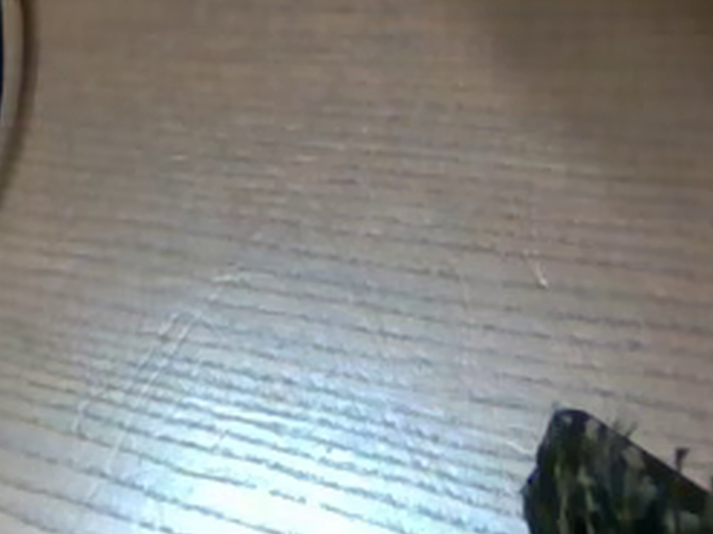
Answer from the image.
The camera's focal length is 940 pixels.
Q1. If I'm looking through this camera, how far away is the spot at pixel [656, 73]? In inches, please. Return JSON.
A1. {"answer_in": 8.0}

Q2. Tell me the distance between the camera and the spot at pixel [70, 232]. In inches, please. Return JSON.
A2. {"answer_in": 9.1}

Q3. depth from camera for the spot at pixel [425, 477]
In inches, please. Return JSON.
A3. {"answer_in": 8.7}

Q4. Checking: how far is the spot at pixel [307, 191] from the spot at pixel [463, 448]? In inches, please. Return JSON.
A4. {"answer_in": 2.6}

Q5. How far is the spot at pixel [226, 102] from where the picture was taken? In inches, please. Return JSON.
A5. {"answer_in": 8.7}

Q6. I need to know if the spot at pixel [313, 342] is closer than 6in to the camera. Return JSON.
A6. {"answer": false}

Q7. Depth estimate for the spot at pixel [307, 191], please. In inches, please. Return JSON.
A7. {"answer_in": 8.6}

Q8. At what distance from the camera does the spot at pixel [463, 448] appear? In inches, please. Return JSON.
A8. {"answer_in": 8.6}

